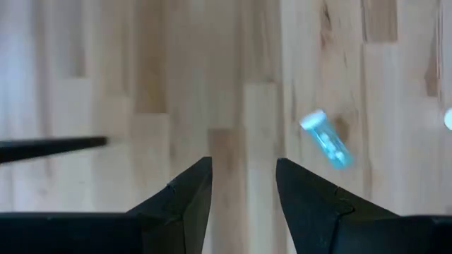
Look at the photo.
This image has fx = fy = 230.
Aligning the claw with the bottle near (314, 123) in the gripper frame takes 8.7 centimetres to the right and 2.6 centimetres down.
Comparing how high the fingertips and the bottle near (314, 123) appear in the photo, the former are lower.
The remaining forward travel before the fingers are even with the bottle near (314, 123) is 14.6 centimetres.
